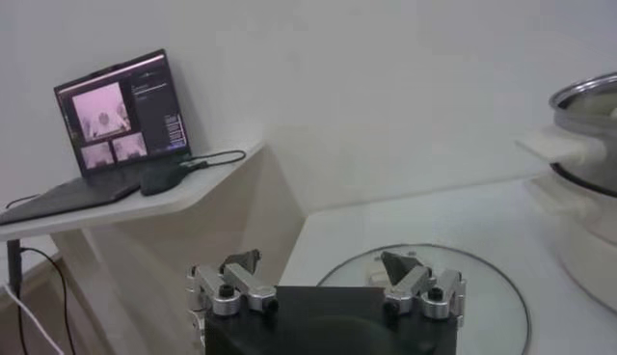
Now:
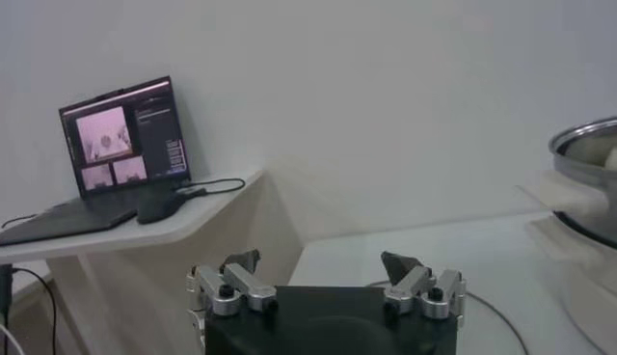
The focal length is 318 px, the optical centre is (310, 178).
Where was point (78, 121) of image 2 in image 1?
[74, 99]
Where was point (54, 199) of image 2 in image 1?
[56, 179]
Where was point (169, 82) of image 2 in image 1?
[164, 55]
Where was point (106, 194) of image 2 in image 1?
[107, 171]
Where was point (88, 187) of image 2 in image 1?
[89, 166]
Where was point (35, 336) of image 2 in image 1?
[48, 312]
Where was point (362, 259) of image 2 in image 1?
[363, 226]
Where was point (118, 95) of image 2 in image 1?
[113, 71]
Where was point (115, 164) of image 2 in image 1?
[114, 141]
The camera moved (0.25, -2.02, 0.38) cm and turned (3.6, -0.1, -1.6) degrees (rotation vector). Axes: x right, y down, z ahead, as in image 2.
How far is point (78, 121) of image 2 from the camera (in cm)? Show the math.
Match in image 1: (74, 99)
Lens distortion: small
Corrected for the turn = (74, 99) rotated by (-3.6, 0.1, 1.6) degrees = (80, 114)
Disparity in y = 114 - 121 = -7 px, too small to triangulate
Depth by eye ≈ 83.0 cm
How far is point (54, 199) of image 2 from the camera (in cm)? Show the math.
Match in image 1: (56, 179)
Lens distortion: small
Corrected for the turn = (56, 179) rotated by (-3.6, 0.1, 1.6) degrees = (56, 192)
Disparity in y = 192 - 199 = -7 px, too small to triangulate
Depth by eye ≈ 95.2 cm
